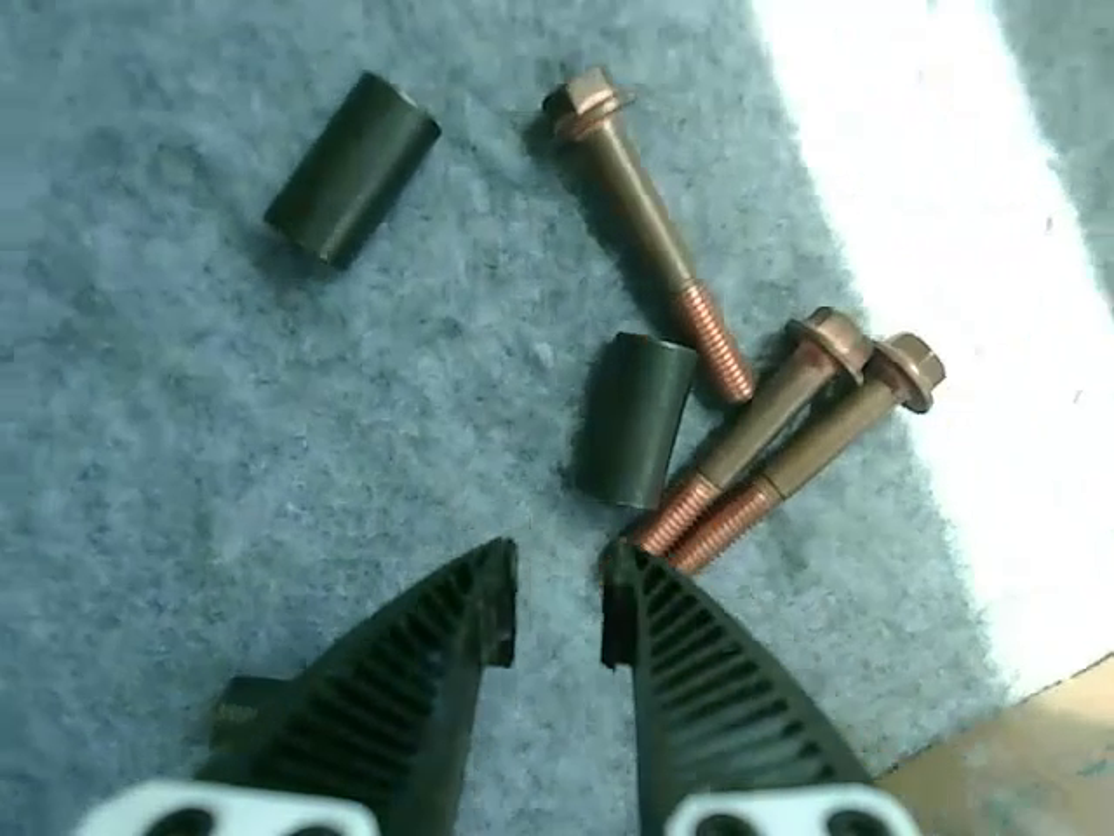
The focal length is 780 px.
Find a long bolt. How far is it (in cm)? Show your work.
Position in the image: (585, 105)
Edge pixels: (568, 80), (750, 367)
Size in the image = sqrt((750 - 568)^2 + (367 - 80)^2) = 340 px
True size: about 7.0 cm
Depth = focal length * true size / size in the image = 780 * 7.0 / 340 = 16.1 cm
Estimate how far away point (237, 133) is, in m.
0.151
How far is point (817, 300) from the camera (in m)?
0.178
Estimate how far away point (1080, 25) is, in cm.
18.7
